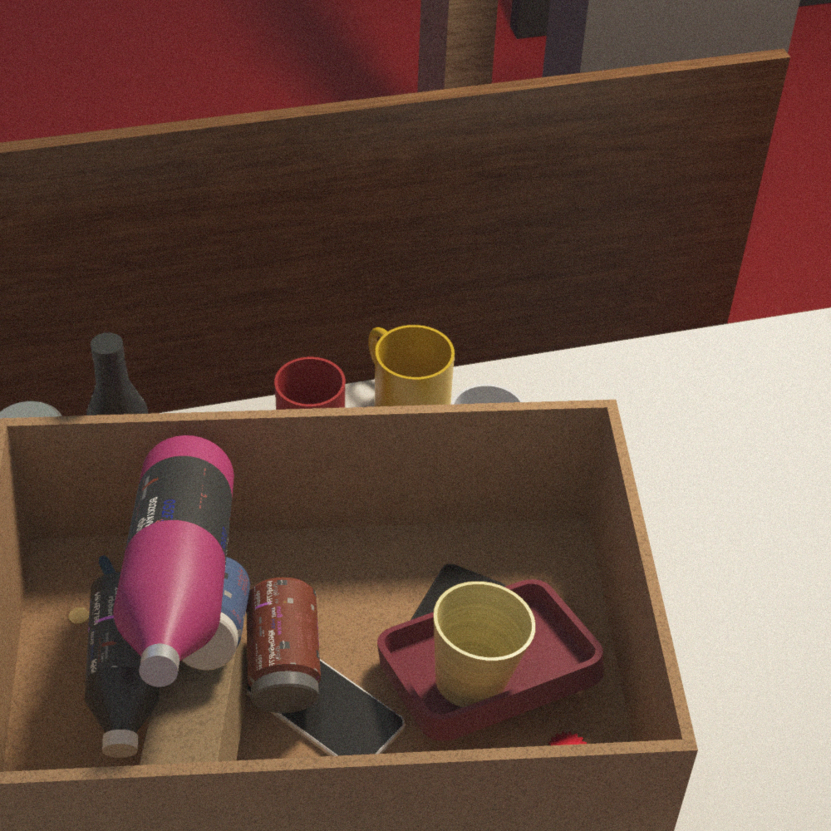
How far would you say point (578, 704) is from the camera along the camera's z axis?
4.852ft

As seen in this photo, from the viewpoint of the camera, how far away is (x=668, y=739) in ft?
4.294

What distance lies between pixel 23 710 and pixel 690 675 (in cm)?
63.6

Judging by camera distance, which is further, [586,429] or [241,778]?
[586,429]

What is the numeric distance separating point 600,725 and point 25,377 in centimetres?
93.9

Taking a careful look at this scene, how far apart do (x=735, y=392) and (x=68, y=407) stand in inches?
34.53

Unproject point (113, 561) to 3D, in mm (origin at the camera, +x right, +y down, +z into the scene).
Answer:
(-307, 148, 1582)

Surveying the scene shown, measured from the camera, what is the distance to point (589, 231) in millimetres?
2085

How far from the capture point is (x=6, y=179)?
179.5 centimetres

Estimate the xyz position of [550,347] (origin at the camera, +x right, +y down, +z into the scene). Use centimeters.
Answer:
(19.3, -9.7, 222.5)

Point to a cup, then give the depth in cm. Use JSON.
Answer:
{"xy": [479, 633], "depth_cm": 144.5}

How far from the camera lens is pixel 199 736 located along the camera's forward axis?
1351mm

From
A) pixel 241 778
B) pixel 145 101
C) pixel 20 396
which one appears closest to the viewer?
pixel 241 778

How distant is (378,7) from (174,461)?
108.41 inches

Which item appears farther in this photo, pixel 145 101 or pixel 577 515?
pixel 145 101

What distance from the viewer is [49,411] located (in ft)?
5.177

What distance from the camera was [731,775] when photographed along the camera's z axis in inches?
56.42

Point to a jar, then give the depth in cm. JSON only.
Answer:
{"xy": [282, 645], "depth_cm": 142.1}

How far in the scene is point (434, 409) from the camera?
1514mm
